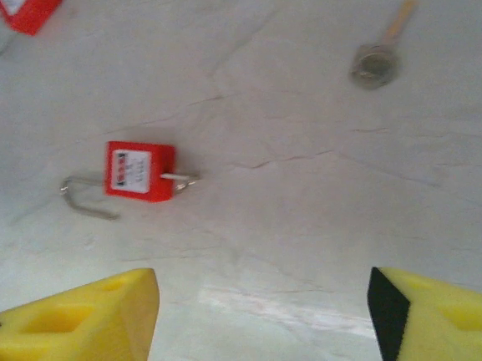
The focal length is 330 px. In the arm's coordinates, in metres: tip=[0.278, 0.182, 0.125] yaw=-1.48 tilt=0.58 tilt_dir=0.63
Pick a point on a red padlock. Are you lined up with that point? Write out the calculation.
Red padlock: pixel (158, 175)
Spot straight below the gripper: (322, 223)
Error right in the picture ≈ -0.104 m
Error up in the picture ≈ 0.031 m
Picture right, in the arm's axes = (cos(yaw), sin(yaw)) = (cos(-1.48), sin(-1.48)) = (0.091, -0.996)
Picture up, in the arm's axes = (-sin(yaw), cos(yaw)) = (0.996, 0.091)
Move = error right × picture right + error up × picture up = -0.104 × (0.091, -0.996) + 0.031 × (0.996, 0.091) = (0.021, 0.106) m
New position = tip + move = (0.278, 0.182) + (0.021, 0.106) = (0.299, 0.288) m
Length of the move = √(0.021² + 0.106²) = 0.108 m
Lined up (within 0.02 m)? 0.108 ≥ 0.02, so no
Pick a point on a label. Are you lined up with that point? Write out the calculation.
Label: pixel (133, 170)
Spot straight below the gripper: (322, 223)
Error right in the picture ≈ -0.122 m
Error up in the picture ≈ 0.034 m
Picture right, in the arm's axes = (cos(yaw), sin(yaw)) = (cos(-1.48), sin(-1.48)) = (0.091, -0.996)
Picture up, in the arm's axes = (-sin(yaw), cos(yaw)) = (0.996, 0.091)
Move = error right × picture right + error up × picture up = -0.122 × (0.091, -0.996) + 0.034 × (0.996, 0.091) = (0.023, 0.125) m
New position = tip + move = (0.278, 0.182) + (0.023, 0.125) = (0.301, 0.307) m
Length of the move = √(0.023² + 0.125²) = 0.127 m
Lined up (within 0.02 m)? 0.127 ≥ 0.02, so no
